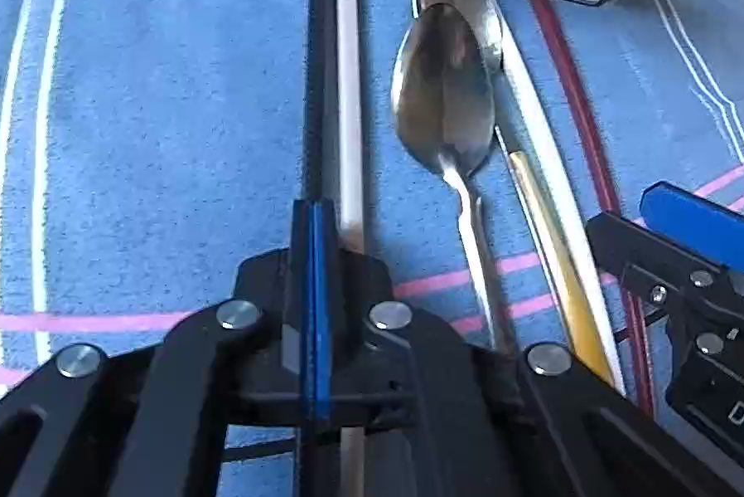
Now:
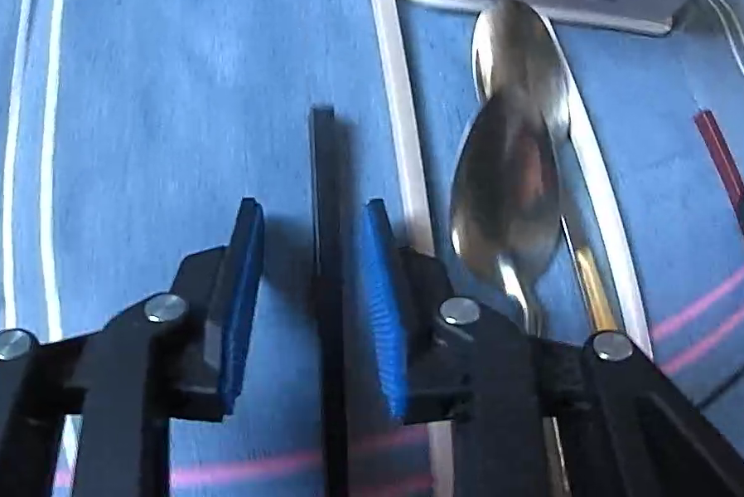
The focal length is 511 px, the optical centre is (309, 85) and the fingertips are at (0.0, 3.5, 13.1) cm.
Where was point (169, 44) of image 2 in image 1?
out of view
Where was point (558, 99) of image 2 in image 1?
[491, 33]
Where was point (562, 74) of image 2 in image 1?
[494, 14]
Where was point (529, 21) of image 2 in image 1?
out of view
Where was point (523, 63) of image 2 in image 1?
out of view
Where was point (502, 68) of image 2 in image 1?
out of view
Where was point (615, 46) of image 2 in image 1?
[548, 7]
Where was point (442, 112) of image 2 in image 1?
[387, 39]
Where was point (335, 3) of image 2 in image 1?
out of view
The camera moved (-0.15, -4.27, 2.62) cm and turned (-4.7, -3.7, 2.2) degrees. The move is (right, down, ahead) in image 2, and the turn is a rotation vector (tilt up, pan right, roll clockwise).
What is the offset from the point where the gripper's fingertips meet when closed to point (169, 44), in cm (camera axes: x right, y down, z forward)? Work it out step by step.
Same point in image 1: out of view, so can't triangulate
Estimated depth ≈ 15.8 cm
Right of the camera = (x − centre x) × depth / focal length = (169 − 309) × 15.8 / 511 = -4.3 cm
Down from the camera = (y − centre y) × depth / focal length = (44 − 85) × 15.8 / 511 = -1.3 cm
Offset = (right, down, depth) − fingertips = (-4.3, -1.3, 15.8) − (0.0, 3.5, 13.1) = (-4.3, -4.8, 2.7) cm
Would closing now pinch that exact spot? no
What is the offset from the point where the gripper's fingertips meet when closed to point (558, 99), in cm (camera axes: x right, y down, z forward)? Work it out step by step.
Same point in image 1: (491, 33)
Lens distortion: large, but it mostly cancels out here
Corrected for the turn = (491, 33) rotated by (4.7, 3.7, -2.2) degrees = (529, -20)
Shift in y = -20 − 99 = -119 px
Pixels from centre = -20 − 85 = -105 px
Depth = (focal length × move down − pixels from centre × move ahead) / shift = (511 × (-4.27) − (-105) × 2.62) / (-119) = (-2181.97 − (-275.1)) / (-119) = -1906.87 / (-119) = 16.0 cm
Right of the camera ≈ 8.5 cm
Down from the camera ≈ 0.5 cm
Offset = (right, down, depth) − fingertips = (8.5, 0.5, 16.0) − (0.0, 3.5, 13.1) = (8.5, -3.0, 2.9) cm
Would closing now pinch that exact spot? no
